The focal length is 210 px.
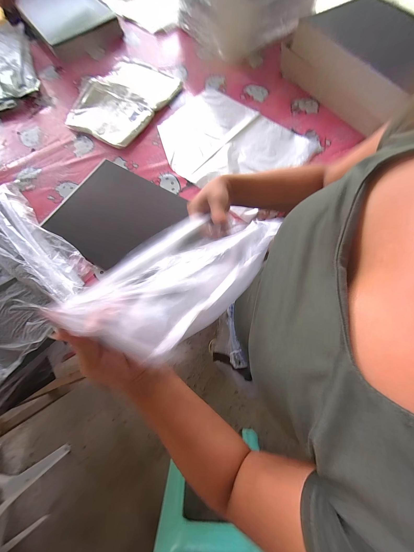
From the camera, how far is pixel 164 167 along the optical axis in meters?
0.58

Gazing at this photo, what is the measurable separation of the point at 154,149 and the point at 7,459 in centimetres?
164.0

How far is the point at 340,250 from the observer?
6.41 inches

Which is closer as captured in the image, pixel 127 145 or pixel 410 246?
pixel 410 246

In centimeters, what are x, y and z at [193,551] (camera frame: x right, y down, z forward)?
(-3.6, 71.2, 54.2)

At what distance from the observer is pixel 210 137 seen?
606mm

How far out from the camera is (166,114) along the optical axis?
640mm

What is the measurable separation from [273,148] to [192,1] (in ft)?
2.09

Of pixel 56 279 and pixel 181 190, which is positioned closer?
pixel 56 279

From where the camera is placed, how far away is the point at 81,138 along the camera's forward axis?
2.049ft

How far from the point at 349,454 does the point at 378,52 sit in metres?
1.12

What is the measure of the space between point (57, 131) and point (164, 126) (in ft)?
1.09

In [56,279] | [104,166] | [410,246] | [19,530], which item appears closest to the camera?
[410,246]

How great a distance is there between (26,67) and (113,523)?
190.5cm

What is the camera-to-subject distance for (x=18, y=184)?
0.57 m

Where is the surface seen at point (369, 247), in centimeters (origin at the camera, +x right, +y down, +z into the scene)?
(12.3, -2.2, 15.8)

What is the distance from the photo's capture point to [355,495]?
0.11 metres

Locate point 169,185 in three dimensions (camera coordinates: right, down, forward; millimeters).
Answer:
(-99, -240, 555)

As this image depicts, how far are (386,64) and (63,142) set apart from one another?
43.28 inches

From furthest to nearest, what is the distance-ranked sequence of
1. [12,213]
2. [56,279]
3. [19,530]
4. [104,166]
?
1. [19,530]
2. [104,166]
3. [12,213]
4. [56,279]

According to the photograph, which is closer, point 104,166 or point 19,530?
point 104,166

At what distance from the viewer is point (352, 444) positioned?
4.63 inches

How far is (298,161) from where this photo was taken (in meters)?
0.56
